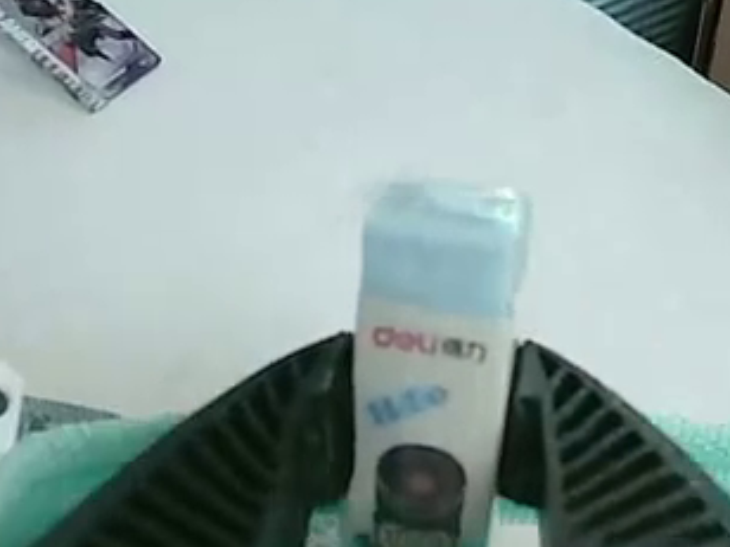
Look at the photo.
* **nearer of the surface at <660, 500> and the surface at <72, 211>:** the surface at <660, 500>
* **lens-to-surface at <77, 344> distance:** 41 cm
* **range the surface at <660, 500> to the surface at <664, 223>:** 39 cm
* **the surface at <679, 351> camera distance:** 43 cm
